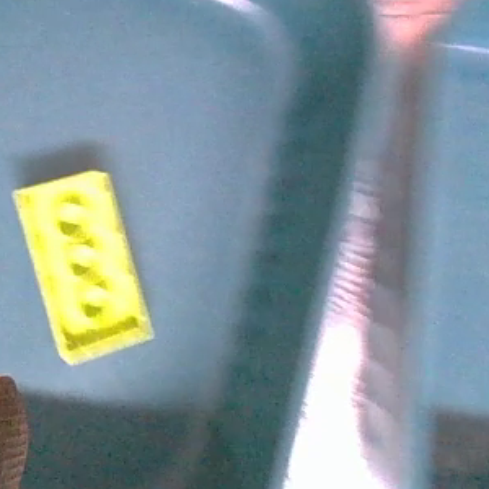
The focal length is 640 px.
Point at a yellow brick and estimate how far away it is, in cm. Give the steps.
Pixel: (83, 274)
Edge pixels: (59, 177), (108, 352)
Span in pixels = sqrt((108 - 59)**2 + (352 - 177)**2) = 182 px
Real span ~ 6.7 cm
Depth = focal length * real span / span in pixels = 640 * 6.7 / 182 = 23.6 cm
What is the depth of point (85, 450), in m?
0.24
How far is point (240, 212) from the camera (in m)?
0.27
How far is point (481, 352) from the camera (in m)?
0.29
